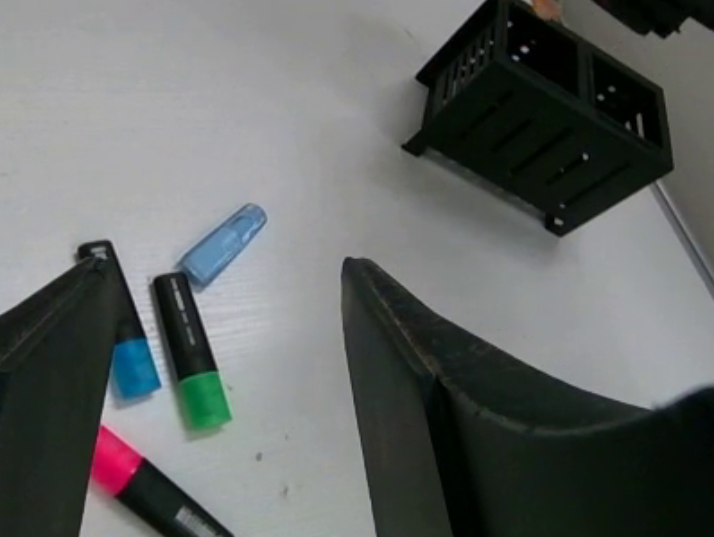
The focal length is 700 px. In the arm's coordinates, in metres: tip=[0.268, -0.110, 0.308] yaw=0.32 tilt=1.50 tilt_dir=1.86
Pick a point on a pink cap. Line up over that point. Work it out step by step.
Pink cap: pixel (115, 464)
Spot straight below the gripper: (26, 514)
Gap right in the picture ~ 0.042 m
Gap up in the picture ~ 0.026 m
Picture right, in the arm's axes = (cos(yaw), sin(yaw)) = (cos(0.32), sin(0.32)) = (0.949, 0.315)
Picture up, in the arm's axes = (-sin(yaw), cos(yaw)) = (-0.315, 0.949)
Move = gap right * picture right + gap up * picture up = 0.042 * (0.949, 0.315) + 0.026 * (-0.315, 0.949) = (0.032, 0.038) m
Goal = tip + move = (0.268, -0.110) + (0.032, 0.038) = (0.300, -0.072) m
Distance to move = sqrt(0.032**2 + 0.038**2) = 0.050 m
Lined up before the move (within 0.02 m)? 0.050 >= 0.02, so no
